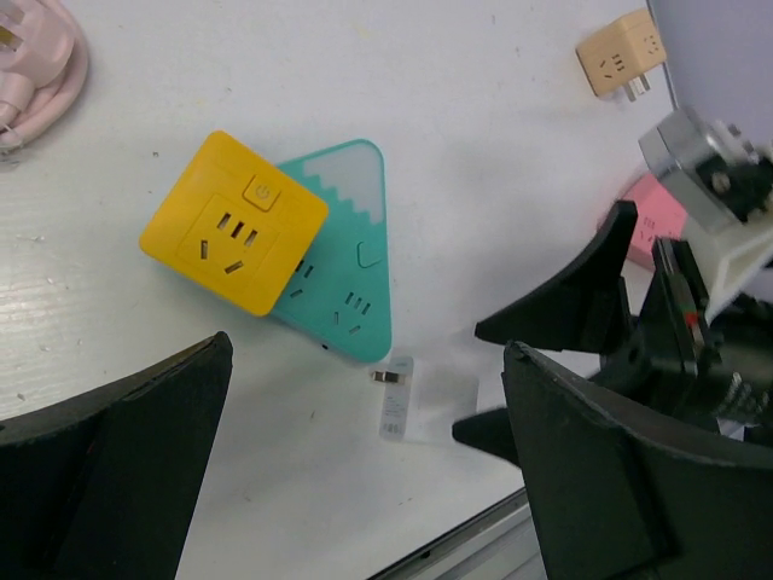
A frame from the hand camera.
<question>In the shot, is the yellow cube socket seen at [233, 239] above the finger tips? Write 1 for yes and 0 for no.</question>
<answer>1.</answer>
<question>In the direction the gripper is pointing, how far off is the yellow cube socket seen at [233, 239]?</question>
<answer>Looks like 5.9 cm.</answer>
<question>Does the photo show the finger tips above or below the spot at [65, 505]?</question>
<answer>The finger tips appear above the spot at [65, 505] in the photo.</answer>
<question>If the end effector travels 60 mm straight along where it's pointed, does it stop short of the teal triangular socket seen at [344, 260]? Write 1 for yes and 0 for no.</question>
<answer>1</answer>
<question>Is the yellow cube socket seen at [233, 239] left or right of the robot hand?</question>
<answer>My answer: left.</answer>
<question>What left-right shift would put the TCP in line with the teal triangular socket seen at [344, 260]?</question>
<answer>I'd say 1.9 cm to the left.</answer>
